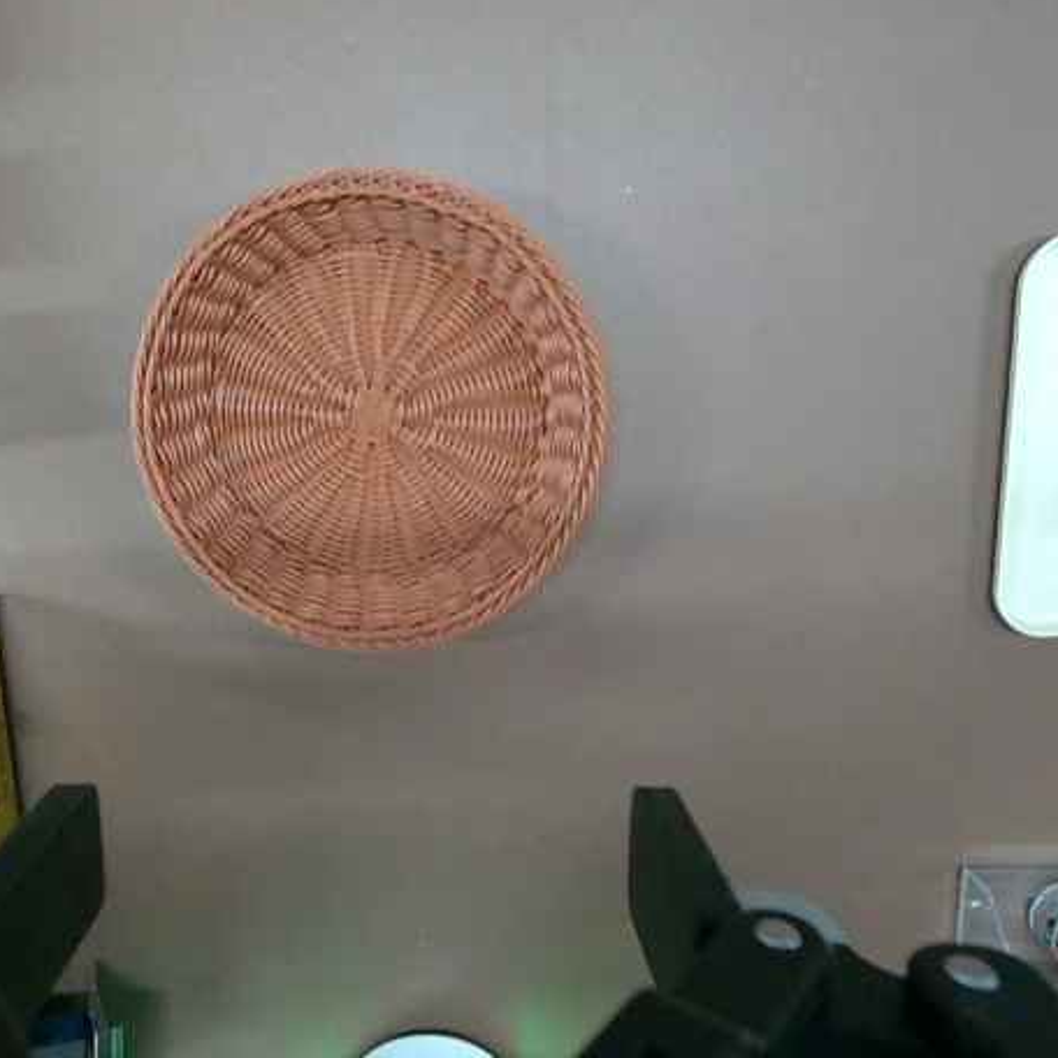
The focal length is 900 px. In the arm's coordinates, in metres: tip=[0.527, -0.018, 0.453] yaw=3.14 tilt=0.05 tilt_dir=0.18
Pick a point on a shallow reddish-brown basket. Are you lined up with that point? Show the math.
Shallow reddish-brown basket: pixel (374, 383)
Going straight down, the gripper lands at: (452, 475)
Error right in the image ≈ -0.050 m
Error up in the image ≈ 0.061 m
Image right, in the arm's axes = (cos(yaw), sin(yaw)) = (cos(3.14), sin(3.14)) = (-1.000, 0.002)
Image up, in the arm's axes = (-sin(yaw), cos(yaw)) = (-0.002, -1.000)
Move = error right · image right + error up · image up = -0.050 · (-1.000, 0.002) + 0.061 · (-0.002, -1.000) = (0.050, -0.061) m
Target = tip + move = (0.527, -0.018) + (0.050, -0.061) = (0.577, -0.079) m
Length of the move = √(0.050² + (-0.061)²) = 0.079 m
Lined up (within 0.02 m)? 0.079 ≥ 0.02, so no
